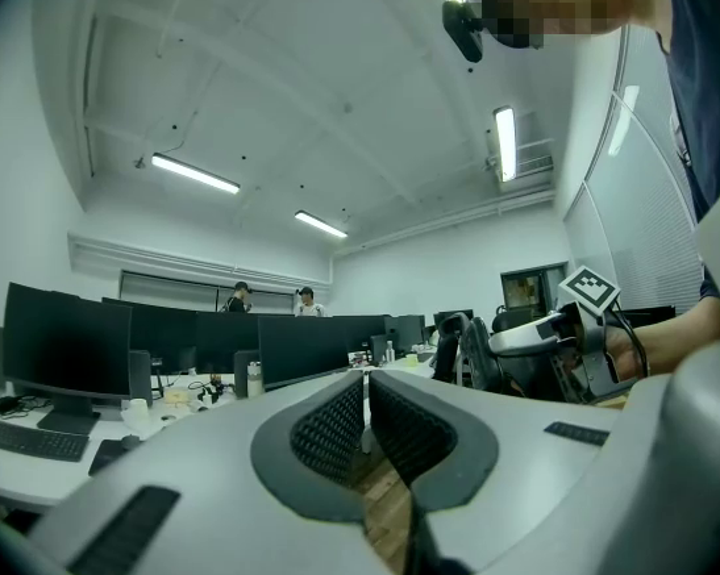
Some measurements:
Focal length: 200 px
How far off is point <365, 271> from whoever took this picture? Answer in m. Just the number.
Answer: 4.643
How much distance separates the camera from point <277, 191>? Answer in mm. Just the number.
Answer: 3192
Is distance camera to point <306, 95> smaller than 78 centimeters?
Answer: No
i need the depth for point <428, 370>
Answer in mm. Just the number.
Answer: 1425
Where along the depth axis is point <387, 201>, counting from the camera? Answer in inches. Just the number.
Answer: 149.2
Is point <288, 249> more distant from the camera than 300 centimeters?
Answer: Yes
